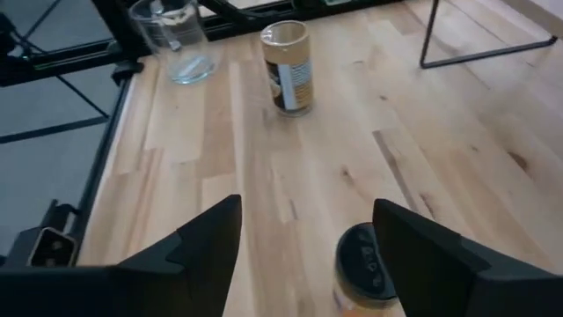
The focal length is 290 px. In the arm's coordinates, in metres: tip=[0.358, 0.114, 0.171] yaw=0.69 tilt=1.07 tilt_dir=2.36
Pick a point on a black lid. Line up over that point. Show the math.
Black lid: at (365, 256)
Spot straight below the gripper: (332, 315)
Gap right in the picture ≈ 0.025 m
Gap up in the picture ≈ 0.008 m
Picture right, in the arm's axes = (cos(yaw), sin(yaw)) = (cos(0.69), sin(0.69)) = (0.771, 0.637)
Picture up, in the arm's axes = (-sin(yaw), cos(yaw)) = (-0.637, 0.771)
Move = gap right * picture right + gap up * picture up = 0.025 * (0.771, 0.637) + 0.008 * (-0.637, 0.771) = (0.014, 0.022) m
Goal = tip + move = (0.358, 0.114) + (0.014, 0.022) = (0.372, 0.136) m
Distance to move = sqrt(0.014^2 + 0.022^2) = 0.026 m
Lined up before moving (within 0.02 m)? 0.026 >= 0.02, so no
